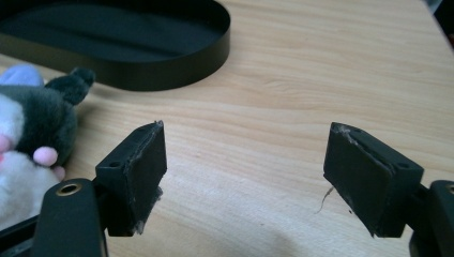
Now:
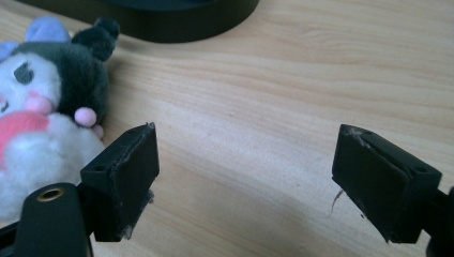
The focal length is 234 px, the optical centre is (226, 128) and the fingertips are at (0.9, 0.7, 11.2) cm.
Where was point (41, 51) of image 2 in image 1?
[9, 93]
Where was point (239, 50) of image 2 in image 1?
[208, 98]
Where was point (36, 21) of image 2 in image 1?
[12, 68]
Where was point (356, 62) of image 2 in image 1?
[313, 108]
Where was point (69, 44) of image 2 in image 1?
[40, 88]
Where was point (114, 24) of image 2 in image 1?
[89, 72]
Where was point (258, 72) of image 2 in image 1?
[225, 116]
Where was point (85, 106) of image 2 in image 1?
[46, 145]
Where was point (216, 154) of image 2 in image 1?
[180, 195]
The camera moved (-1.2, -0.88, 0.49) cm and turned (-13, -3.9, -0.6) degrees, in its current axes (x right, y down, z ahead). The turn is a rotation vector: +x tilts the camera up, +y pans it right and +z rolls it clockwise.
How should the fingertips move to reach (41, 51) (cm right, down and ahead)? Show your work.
Same point in image 1: (9, 93)
Lens distortion: small
With the camera's turn undone = (9, 93) rotated by (13, 3.9, 0.6) degrees = (26, 37)
Parallax in x = 26 − 41 = -15 px
Pixels from centre = 26 − 226 = -200 px
Depth = (focal length × move right − pixels from centre × move ahead) / parallax = (234 × (-1.2) − (-200) × 0.49) / (-15) = (-280.8 − (-98)) / (-15) = -182.8 / (-15) = 12.2 cm
Right of the camera ≈ -9.8 cm
Down from the camera ≈ -4.0 cm
From the fingertips = (right, down, depth) − fingertips = (-9.8, -4.0, 12.2) − (0.9, 0.7, 11.2) = (-10.7, -4.7, 1.0) cm
If I closed now, would that point be between the fingertips? no
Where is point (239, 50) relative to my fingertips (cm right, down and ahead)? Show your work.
Same point in image 1: (208, 98)
Lens distortion: small
With the camera's turn undone = (208, 98) rotated by (13, 3.9, 0.6) degrees = (224, 41)
Parallax in x = 224 − 239 = -15 px
Pixels from centre = 224 − 226 = -2 px
Depth = (focal length × move right − pixels from centre × move ahead) / parallax = (234 × (-1.2) − (-2) × 0.49) / (-15) = (-280.8 − (-0.98)) / (-15) = -279.82 / (-15) = 18.7 cm
Right of the camera = (x − centre x) × depth / focal length = (239 − 226) × 18.7 / 234 = 1.0 cm
Down from the camera = (y − centre y) × depth / focal length = (50 − 128) × 18.7 / 234 = -6.2 cm
From the fingertips = (right, down, depth) − fingertips = (1.0, -6.2, 18.7) − (0.9, 0.7, 11.2) = (0.1, -6.9, 7.5) cm
If I closed now, would that point be between the fingertips? no
